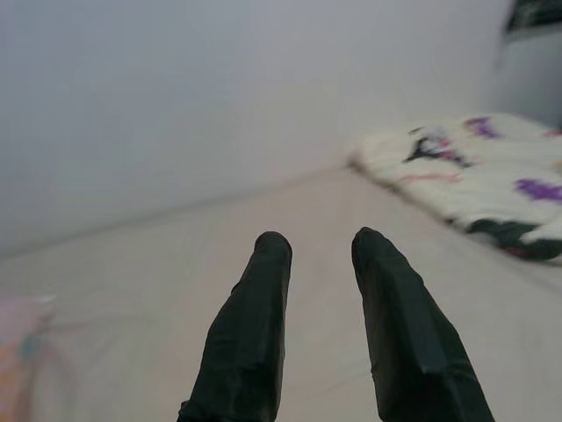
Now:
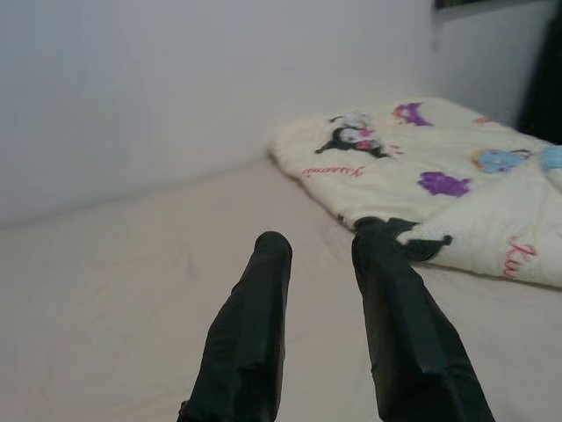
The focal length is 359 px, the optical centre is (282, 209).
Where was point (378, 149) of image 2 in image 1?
[460, 158]
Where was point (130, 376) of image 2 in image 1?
[304, 368]
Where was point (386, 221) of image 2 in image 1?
[501, 223]
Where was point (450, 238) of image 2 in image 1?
out of view
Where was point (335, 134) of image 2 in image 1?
[417, 145]
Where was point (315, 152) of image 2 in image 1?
[403, 161]
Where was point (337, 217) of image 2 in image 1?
[446, 220]
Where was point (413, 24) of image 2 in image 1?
[485, 43]
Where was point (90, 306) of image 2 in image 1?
hidden
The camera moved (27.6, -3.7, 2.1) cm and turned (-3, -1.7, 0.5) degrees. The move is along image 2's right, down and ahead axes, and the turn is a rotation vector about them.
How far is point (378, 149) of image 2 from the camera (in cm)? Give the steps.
In image 1: (460, 158)
Lens distortion: small
Corrected for the turn = (460, 158) rotated by (3, 1.7, -0.5) degrees = (475, 136)
Disparity in x = 475 - 378 = 97 px
Pixels from centre = 475 - 282 = 193 px
Depth = (focal length * move right - pixels from centre * move ahead) / disparity = (359 * 27.6 - 193 * 2.1) / 97 = (9908.4 - 405.3) / 97 = 9503.1 / 97 = 98.0 cm
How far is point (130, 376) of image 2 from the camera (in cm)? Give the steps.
In image 1: (304, 368)
Lens distortion: small
Corrected for the turn = (304, 368) rotated by (3, 1.7, -0.5) degrees = (315, 346)
Disparity in x = 315 - 130 = 185 px
Pixels from centre = 315 - 282 = 33 px
Depth = (focal length * move right - pixels from centre * move ahead) / disparity = (359 * 27.6 - 33 * 2.1) / 185 = (9908.4 - 69.3) / 185 = 9839.1 / 185 = 53.2 cm
